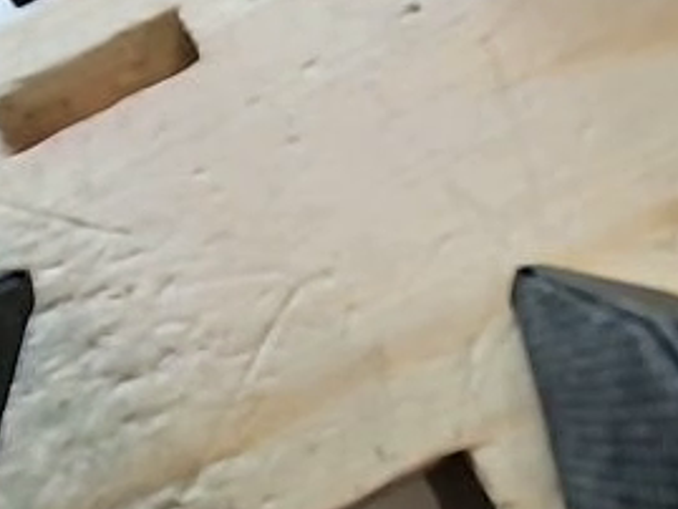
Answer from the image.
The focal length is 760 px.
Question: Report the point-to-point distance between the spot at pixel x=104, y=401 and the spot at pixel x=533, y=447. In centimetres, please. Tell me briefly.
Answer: Just about 5.3 centimeters.

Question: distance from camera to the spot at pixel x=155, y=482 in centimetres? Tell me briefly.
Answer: Roughly 9.0 centimeters from the viewpoint.

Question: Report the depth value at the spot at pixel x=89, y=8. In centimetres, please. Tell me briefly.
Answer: Approximately 12.5 centimeters.

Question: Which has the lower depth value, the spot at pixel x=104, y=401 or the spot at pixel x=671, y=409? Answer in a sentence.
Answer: That would be the spot at pixel x=671, y=409.

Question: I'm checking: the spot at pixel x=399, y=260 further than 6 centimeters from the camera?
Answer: Yes

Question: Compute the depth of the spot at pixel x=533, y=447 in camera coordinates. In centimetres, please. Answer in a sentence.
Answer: It's about 9.1 centimeters away.

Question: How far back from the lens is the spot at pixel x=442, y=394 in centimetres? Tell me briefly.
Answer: Depth: 9.4 centimeters.

